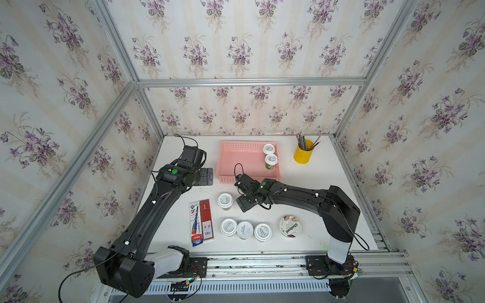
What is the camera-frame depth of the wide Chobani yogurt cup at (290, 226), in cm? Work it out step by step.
Opposite edges: (290, 215), (290, 238)
Real span ≈ 9.5 cm
Apparent span = 238 − 215 = 23 px
Focal length ≈ 180 px
Distance = focal length × real span / apparent span = 180 × 9.5 / 23 = 74.3 cm
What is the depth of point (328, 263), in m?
0.678
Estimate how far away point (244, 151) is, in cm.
113.5
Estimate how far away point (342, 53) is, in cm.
88.9
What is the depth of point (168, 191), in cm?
47.2
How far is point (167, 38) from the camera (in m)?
0.828
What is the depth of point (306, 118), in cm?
119.4
